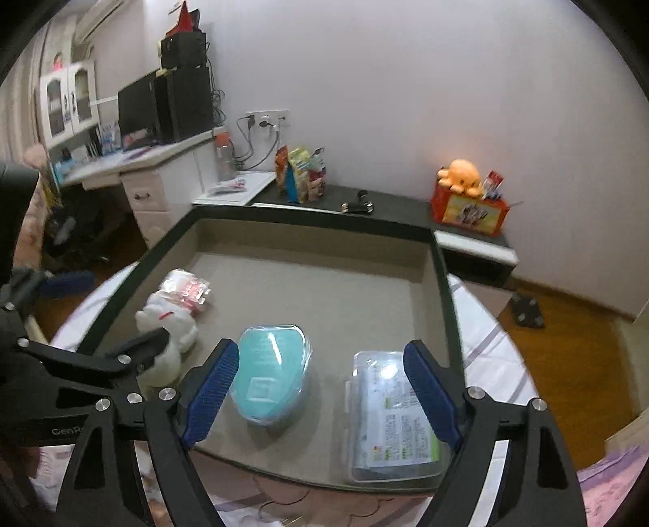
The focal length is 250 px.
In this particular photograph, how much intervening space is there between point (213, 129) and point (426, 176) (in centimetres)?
108.7

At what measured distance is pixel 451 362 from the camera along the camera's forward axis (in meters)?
0.14

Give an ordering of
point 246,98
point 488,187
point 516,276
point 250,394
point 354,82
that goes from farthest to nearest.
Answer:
point 516,276 → point 246,98 → point 488,187 → point 354,82 → point 250,394

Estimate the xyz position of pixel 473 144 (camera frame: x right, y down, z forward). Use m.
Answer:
(0.704, -0.612, 0.860)

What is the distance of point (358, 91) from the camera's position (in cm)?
86.9

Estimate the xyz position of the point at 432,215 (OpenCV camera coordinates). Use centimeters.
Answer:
(50.5, -28.2, 101.5)

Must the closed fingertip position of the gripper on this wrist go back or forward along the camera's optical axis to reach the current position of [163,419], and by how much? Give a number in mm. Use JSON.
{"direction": "back", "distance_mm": 72}

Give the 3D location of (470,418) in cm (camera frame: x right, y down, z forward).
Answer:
(4.9, 4.6, 6.1)

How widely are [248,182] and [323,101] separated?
0.54 metres

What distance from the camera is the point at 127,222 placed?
1840 millimetres

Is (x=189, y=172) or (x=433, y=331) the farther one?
(x=189, y=172)

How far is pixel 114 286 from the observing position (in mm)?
249

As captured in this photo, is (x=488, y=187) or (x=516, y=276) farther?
(x=516, y=276)

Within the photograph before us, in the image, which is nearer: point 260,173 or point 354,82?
point 354,82

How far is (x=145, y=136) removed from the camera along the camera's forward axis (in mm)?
1141

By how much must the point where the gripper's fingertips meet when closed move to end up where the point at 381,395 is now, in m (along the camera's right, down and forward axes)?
(0.036, 0.035, 0.009)

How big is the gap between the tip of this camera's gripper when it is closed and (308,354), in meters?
0.04

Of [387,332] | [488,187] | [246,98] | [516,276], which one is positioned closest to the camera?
[387,332]

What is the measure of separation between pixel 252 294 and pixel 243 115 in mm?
1230

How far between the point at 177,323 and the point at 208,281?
3.58 inches

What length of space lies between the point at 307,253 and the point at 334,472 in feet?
0.72

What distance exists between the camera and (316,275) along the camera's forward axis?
263mm

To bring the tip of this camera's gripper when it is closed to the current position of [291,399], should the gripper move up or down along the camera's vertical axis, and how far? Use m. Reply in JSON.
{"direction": "down", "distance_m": 0.038}

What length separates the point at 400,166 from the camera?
105.5 centimetres

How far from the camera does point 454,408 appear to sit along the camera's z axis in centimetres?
6.5

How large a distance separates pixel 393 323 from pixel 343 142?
1.08 meters

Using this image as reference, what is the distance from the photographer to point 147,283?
208mm
